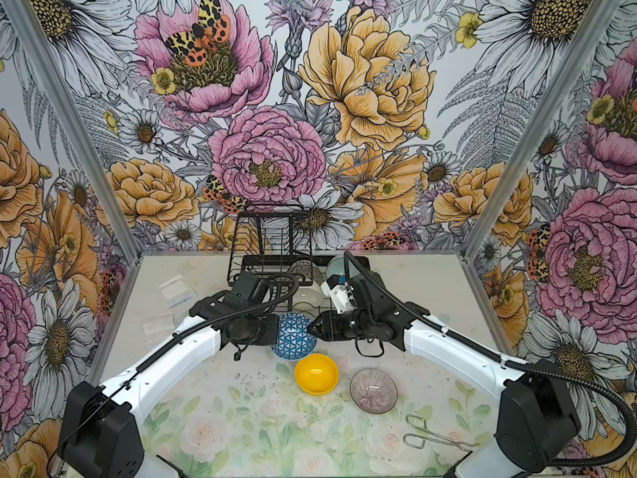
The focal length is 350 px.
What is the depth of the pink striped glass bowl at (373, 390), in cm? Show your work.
Endpoints: (349, 390), (397, 390)
Real size ~ 11.9 cm
Size in pixels = 397 - 349 = 48 px
Distance from the camera = focal length * real size / size in pixels = 350 * 11.9 / 48 = 86.8 cm
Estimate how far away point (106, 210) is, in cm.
108.7
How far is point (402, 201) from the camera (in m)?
1.120
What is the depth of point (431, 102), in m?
0.894
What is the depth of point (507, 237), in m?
1.076
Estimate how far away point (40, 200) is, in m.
0.806
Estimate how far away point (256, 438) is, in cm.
84.5
